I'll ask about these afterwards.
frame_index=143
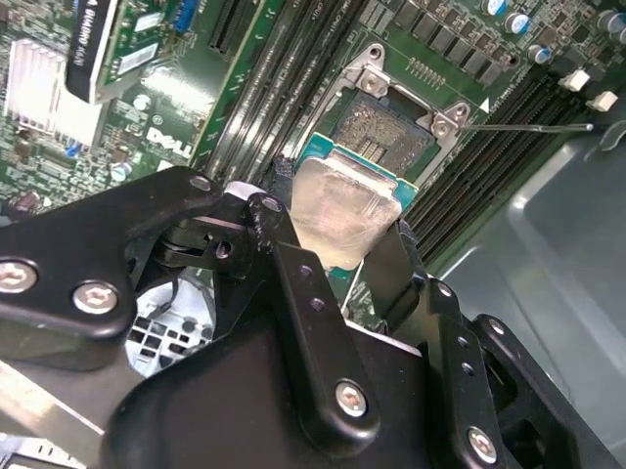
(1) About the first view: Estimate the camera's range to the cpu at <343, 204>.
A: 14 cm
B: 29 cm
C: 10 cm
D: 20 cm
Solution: A
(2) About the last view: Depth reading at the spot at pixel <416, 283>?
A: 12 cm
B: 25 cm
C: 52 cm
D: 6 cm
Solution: A
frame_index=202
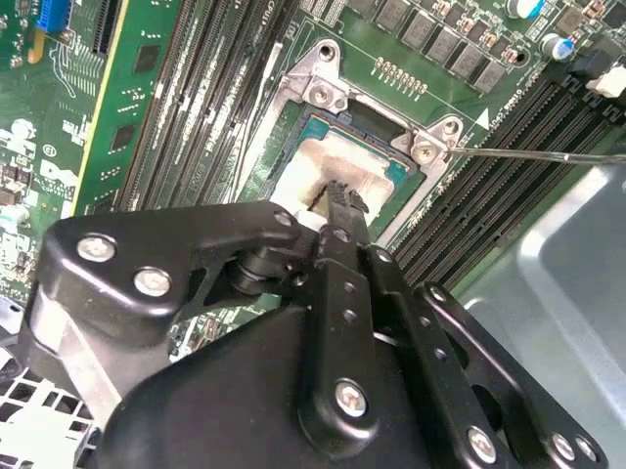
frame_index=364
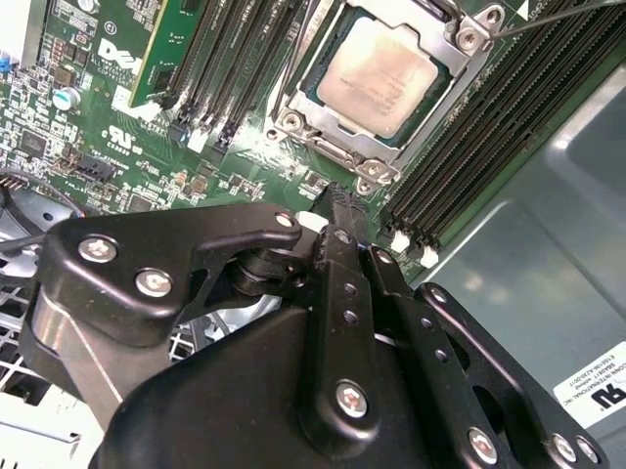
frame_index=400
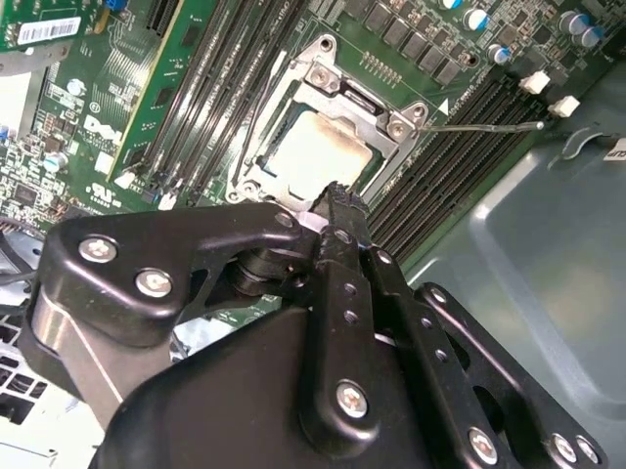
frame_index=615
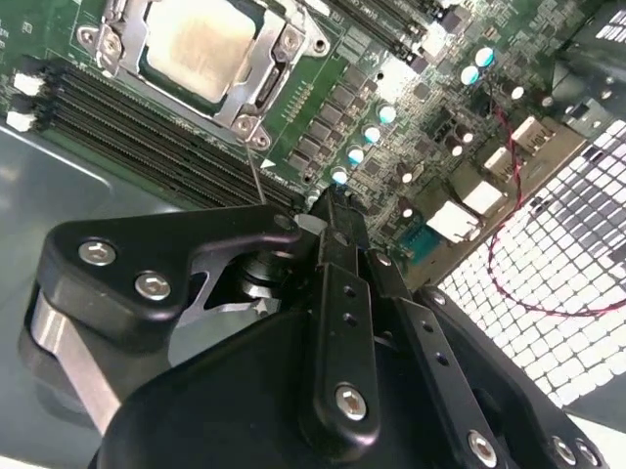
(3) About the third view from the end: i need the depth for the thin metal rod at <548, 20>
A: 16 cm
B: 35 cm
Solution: A
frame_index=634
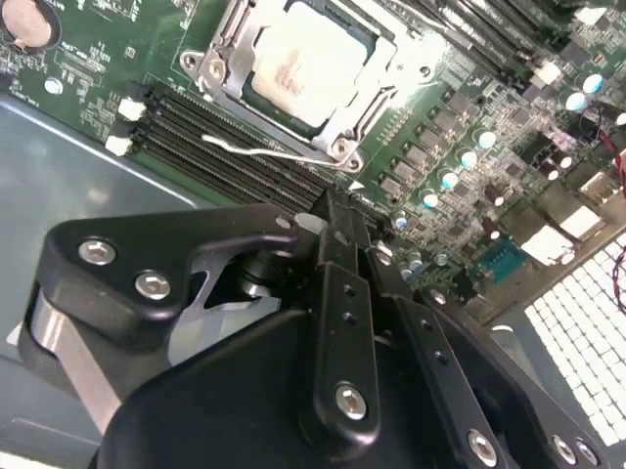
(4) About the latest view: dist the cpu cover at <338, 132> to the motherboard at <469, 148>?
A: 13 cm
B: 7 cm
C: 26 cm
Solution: B
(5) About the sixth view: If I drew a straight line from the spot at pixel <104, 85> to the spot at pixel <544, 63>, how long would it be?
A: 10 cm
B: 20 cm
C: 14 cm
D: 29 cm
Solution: B
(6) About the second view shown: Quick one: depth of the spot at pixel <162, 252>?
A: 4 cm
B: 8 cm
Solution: B
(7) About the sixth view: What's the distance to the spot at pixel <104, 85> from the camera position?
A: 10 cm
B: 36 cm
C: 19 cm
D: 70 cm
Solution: C
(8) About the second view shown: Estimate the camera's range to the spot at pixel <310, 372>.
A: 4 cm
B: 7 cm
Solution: B
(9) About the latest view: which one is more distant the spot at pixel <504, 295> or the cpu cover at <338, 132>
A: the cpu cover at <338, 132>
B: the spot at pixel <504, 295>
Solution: B
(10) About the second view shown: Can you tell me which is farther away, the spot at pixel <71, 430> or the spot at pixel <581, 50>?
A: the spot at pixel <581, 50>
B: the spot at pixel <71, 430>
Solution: B
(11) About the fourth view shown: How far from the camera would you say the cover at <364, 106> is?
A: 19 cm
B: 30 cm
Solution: A
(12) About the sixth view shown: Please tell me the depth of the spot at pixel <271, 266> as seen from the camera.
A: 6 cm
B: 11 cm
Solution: B
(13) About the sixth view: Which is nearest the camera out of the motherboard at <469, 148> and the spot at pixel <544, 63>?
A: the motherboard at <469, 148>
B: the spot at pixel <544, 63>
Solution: B
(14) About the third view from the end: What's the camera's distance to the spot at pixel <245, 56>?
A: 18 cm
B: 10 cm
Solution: A
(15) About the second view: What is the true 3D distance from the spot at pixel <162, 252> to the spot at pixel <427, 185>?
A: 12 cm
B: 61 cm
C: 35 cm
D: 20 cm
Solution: A
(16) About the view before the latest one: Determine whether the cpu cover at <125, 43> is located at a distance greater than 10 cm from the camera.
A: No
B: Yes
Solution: B
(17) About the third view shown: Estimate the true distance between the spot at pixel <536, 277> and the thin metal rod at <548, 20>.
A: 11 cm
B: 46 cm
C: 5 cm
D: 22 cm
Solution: A
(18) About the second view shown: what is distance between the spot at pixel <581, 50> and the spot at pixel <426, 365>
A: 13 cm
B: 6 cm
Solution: A
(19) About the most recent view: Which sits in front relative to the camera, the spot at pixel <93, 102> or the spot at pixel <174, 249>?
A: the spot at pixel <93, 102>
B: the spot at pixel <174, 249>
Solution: B
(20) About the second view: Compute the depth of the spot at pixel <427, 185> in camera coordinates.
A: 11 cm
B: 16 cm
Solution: B
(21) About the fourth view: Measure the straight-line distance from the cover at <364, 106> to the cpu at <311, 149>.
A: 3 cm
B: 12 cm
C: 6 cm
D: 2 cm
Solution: A
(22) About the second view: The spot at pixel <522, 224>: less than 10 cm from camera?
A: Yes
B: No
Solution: B
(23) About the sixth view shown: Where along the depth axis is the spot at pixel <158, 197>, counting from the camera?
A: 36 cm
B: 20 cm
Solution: B
